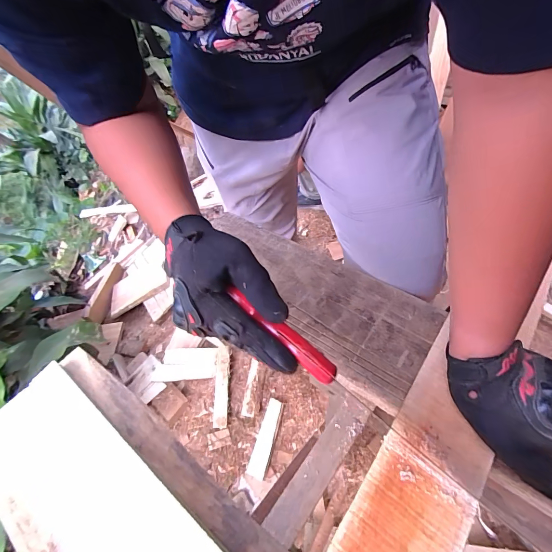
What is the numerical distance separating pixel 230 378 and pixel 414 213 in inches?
32.44

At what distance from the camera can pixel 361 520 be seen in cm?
29.3

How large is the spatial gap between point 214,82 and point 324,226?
3.266 ft

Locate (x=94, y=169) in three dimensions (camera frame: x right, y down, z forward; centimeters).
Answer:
(-138.7, -82.2, 239.5)

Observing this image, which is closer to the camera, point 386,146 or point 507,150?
point 507,150

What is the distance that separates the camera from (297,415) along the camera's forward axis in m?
0.993

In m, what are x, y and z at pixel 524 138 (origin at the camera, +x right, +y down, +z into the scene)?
(0.158, -0.088, 0.194)

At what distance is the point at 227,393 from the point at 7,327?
0.670 m

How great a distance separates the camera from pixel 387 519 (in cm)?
29.2

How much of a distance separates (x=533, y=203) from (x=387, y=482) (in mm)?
268

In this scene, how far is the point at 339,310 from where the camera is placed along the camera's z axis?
1.454 ft

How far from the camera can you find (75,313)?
1.493m

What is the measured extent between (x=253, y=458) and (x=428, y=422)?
77.0 cm

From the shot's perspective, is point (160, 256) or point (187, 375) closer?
point (187, 375)

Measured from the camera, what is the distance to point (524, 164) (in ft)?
0.657

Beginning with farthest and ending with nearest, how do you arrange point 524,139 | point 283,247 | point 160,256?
point 160,256
point 283,247
point 524,139

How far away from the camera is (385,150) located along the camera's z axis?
1.365ft

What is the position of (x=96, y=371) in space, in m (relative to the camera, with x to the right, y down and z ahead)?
(-0.250, 0.131, 0.456)

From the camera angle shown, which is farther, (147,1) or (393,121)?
(393,121)

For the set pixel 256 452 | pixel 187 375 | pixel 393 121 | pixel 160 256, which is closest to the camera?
pixel 393 121

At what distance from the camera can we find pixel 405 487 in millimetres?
303

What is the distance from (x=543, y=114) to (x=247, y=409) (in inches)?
38.59

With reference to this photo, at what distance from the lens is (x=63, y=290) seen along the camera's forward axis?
4.905ft
